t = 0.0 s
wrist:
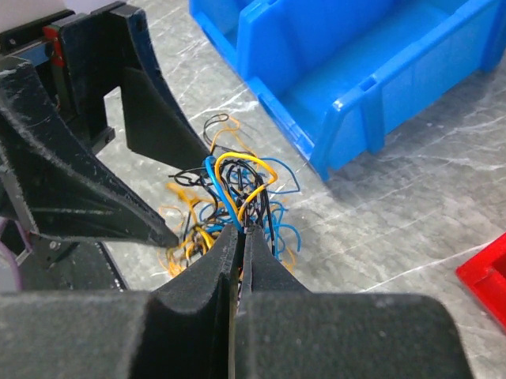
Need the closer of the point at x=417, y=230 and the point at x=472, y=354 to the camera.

point at x=472, y=354

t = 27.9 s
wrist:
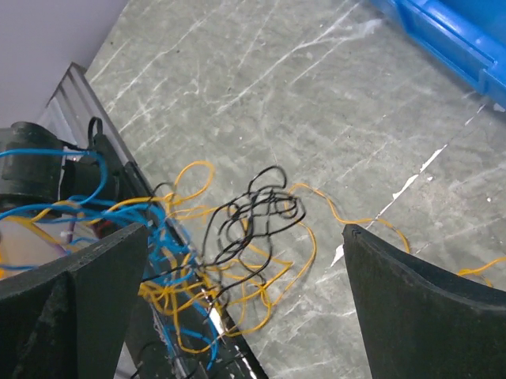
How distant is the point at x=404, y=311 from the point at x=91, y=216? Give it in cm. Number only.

37.6

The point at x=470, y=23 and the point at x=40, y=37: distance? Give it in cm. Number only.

58.7

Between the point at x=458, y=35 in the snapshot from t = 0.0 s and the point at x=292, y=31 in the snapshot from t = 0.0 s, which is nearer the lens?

point at x=458, y=35 in the snapshot from t = 0.0 s

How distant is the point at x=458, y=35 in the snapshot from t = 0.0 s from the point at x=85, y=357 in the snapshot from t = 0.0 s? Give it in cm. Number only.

33.0

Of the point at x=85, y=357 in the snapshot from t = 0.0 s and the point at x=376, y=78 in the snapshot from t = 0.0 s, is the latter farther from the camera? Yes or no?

Yes

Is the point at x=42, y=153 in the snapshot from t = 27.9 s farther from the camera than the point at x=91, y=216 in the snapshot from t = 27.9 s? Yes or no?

No

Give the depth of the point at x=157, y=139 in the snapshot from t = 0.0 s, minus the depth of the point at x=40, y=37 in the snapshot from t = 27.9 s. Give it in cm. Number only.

-28.7

